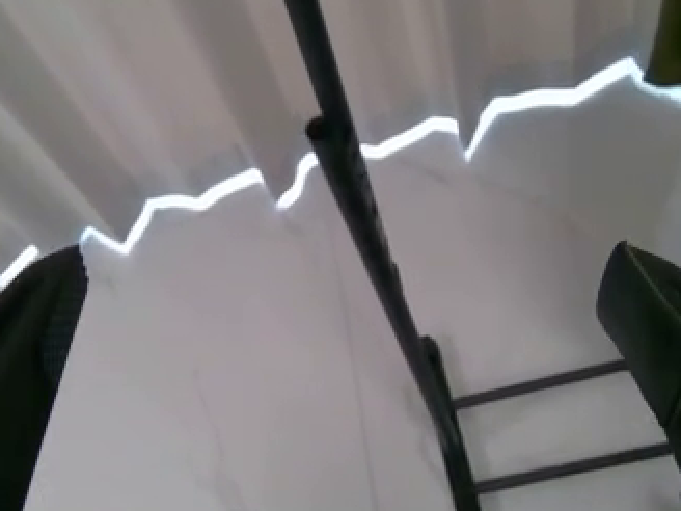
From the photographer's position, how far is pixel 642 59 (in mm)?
1443

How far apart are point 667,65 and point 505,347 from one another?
57.0 cm

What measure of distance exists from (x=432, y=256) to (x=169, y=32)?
656 millimetres

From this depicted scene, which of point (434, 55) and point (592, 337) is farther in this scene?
point (434, 55)

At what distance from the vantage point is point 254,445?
1209mm

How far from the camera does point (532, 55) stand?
1.42 meters

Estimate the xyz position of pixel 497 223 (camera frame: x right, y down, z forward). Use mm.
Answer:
(304, -61, 1358)

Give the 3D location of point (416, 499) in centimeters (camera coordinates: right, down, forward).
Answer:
(12.2, 39.8, 109.1)

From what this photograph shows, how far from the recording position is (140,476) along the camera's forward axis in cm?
122.3

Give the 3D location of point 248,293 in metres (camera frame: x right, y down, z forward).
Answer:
(-0.196, 0.083, 1.406)

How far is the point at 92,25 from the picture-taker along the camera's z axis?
1.20m

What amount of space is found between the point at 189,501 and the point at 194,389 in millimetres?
223

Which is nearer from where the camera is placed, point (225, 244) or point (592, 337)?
point (592, 337)

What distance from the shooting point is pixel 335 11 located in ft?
4.15

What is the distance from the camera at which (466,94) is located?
142.4 cm

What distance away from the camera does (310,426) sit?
1207 millimetres

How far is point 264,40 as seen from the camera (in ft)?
4.30

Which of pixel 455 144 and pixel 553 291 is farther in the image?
pixel 455 144

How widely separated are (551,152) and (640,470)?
2.156 feet

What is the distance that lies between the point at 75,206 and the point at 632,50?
48.86 inches

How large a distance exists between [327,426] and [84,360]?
563 mm
